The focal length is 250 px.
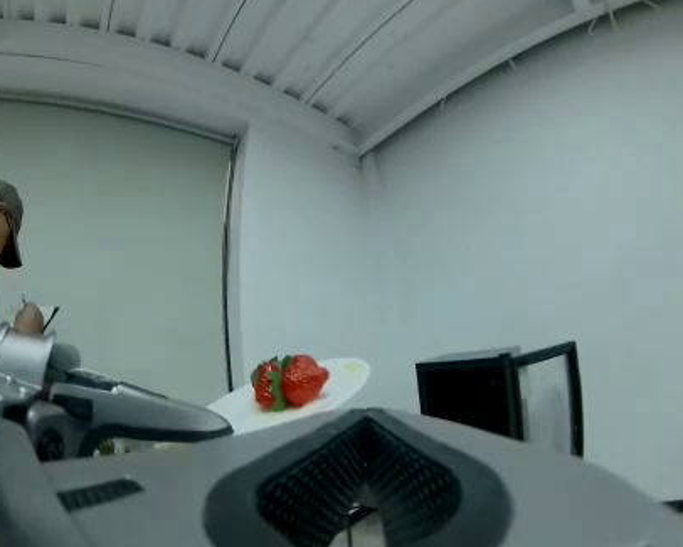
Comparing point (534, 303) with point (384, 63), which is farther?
point (384, 63)

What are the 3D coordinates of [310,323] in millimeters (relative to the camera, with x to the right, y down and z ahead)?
(-177, 284, 1417)

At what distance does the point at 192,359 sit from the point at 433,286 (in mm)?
1437

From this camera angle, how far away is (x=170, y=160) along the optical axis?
1.293 metres

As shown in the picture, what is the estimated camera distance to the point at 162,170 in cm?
125.3

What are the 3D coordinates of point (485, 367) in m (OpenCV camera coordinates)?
(0.506, 0.338, 0.784)

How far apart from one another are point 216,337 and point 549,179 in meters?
1.988

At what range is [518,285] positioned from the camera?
117.4 cm

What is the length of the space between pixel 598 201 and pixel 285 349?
1789 millimetres

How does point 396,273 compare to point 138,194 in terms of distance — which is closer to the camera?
point 138,194

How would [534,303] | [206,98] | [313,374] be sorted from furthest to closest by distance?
[206,98], [534,303], [313,374]

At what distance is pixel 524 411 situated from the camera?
643 mm

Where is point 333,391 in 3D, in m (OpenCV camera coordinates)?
(-0.008, 0.100, 0.204)

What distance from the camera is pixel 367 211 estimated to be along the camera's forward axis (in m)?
1.994

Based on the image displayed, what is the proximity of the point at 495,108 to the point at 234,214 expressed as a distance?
5.778 feet

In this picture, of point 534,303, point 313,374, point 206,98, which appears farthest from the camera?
point 206,98

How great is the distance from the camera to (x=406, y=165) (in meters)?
1.818

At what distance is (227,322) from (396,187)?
148.3 cm

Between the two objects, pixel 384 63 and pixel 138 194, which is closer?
pixel 138 194

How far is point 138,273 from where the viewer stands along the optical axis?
1100 millimetres

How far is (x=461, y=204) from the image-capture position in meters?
1.467

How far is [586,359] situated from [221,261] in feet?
6.496

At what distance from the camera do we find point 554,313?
3.349 feet
